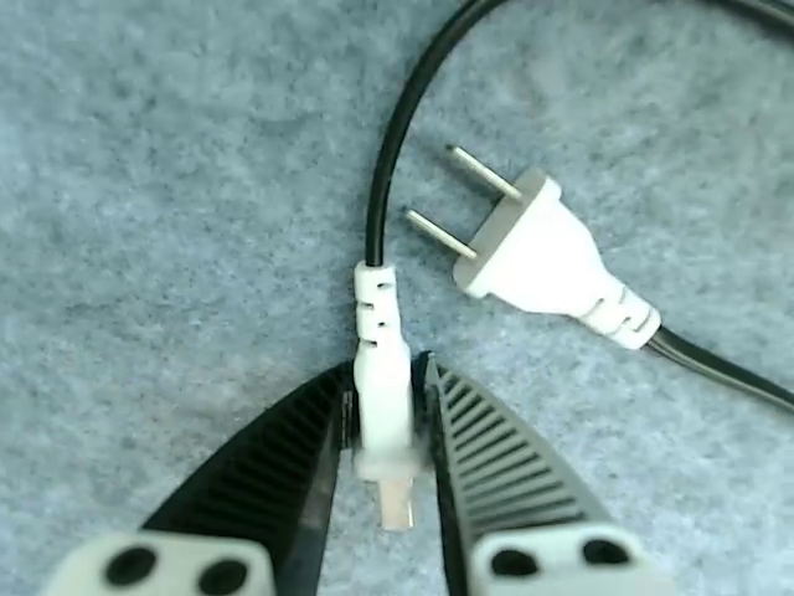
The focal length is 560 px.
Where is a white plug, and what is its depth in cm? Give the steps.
Pixel: (387, 453)
Endpoints: (359, 397), (412, 396)
Apparent span = sqrt((412 - 359)^2 + (397 - 396)^2) = 53 px
Physical span: about 1.1 cm
Depth = focal length * physical span / apparent span = 560 * 1.1 / 53 = 11.6 cm
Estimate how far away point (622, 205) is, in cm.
11.1
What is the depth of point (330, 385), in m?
0.12
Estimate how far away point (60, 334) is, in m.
0.13
